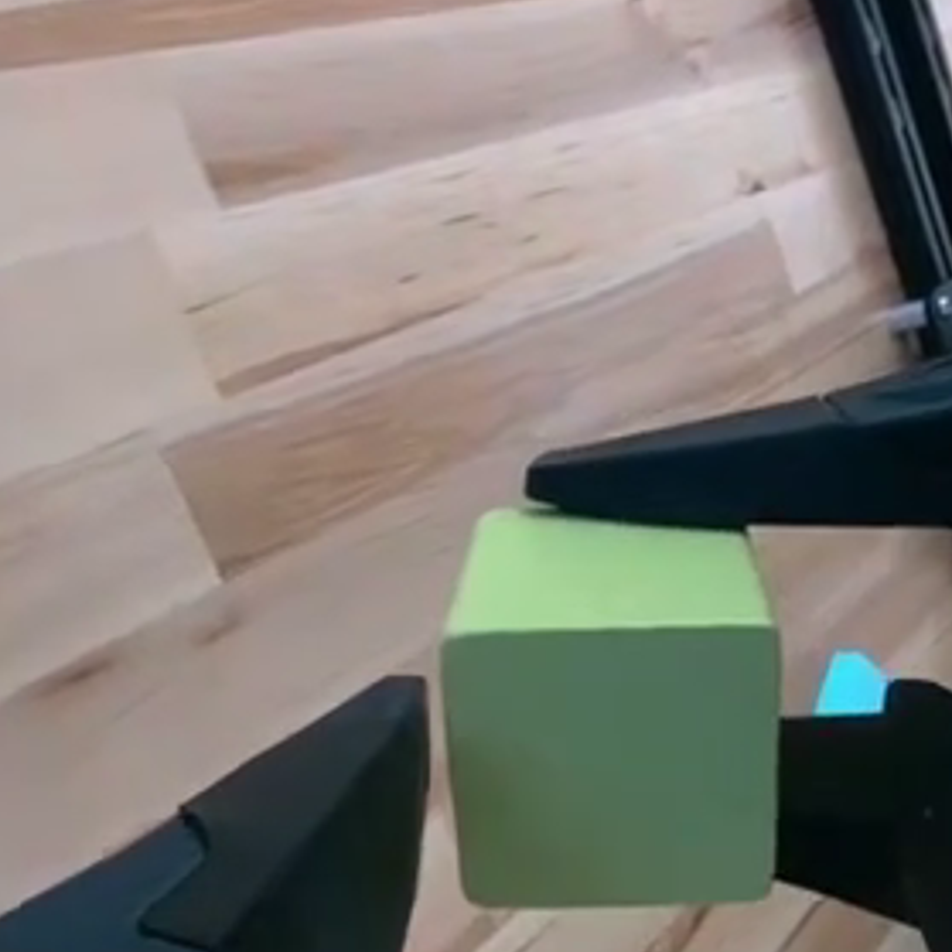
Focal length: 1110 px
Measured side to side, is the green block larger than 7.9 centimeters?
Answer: Nope.
